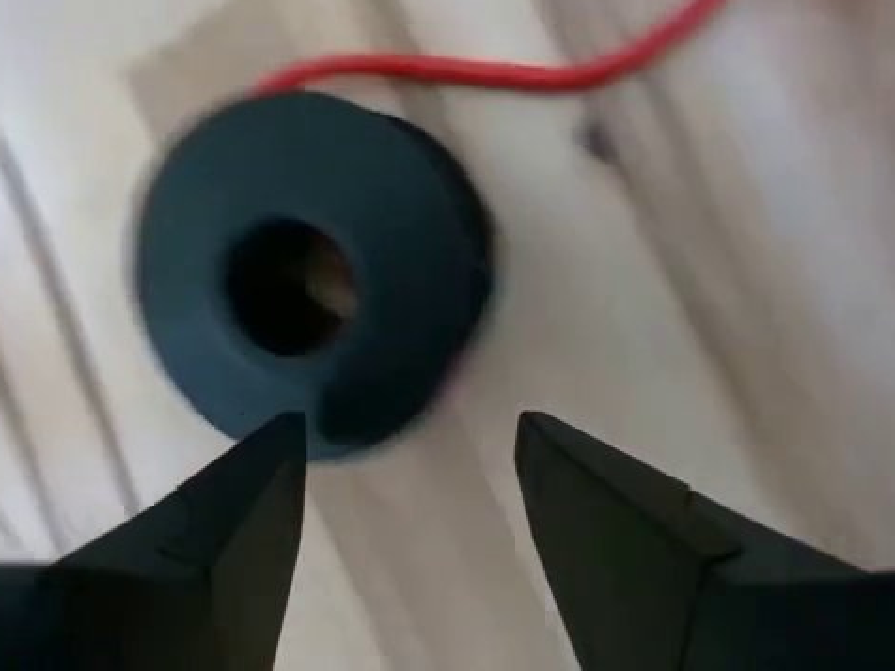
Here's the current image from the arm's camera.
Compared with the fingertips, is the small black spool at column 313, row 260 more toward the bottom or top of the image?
top
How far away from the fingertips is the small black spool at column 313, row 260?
around 4.9 centimetres
